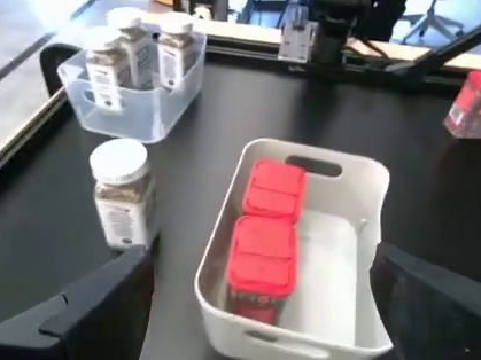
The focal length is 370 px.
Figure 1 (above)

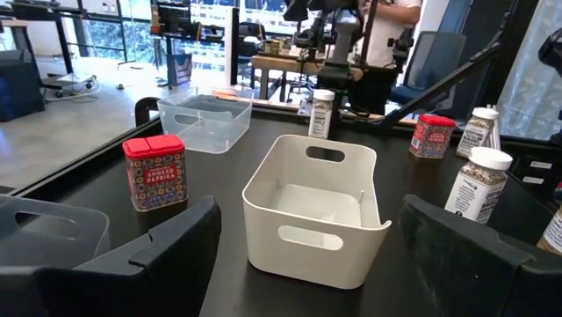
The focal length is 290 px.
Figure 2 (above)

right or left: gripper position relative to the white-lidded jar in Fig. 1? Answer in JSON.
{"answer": "right"}
